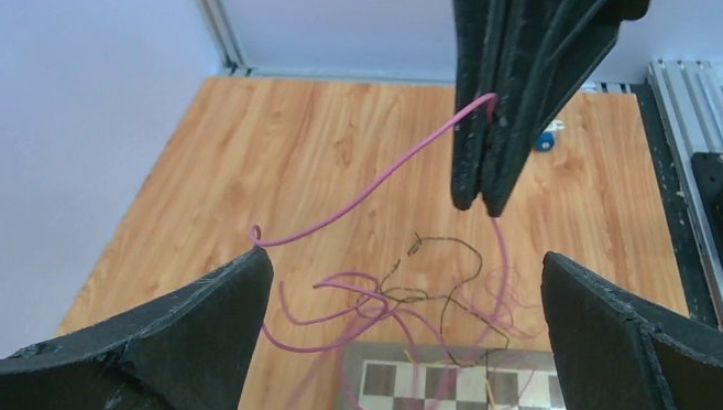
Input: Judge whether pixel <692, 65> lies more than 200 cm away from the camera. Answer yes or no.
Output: no
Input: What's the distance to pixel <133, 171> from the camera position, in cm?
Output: 68.7 cm
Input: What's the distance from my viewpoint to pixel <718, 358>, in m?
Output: 0.068 m
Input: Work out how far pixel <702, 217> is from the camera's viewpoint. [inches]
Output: 21.4 in
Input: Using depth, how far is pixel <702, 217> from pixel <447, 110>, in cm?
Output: 37.4 cm
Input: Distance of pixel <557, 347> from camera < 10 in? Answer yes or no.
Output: yes
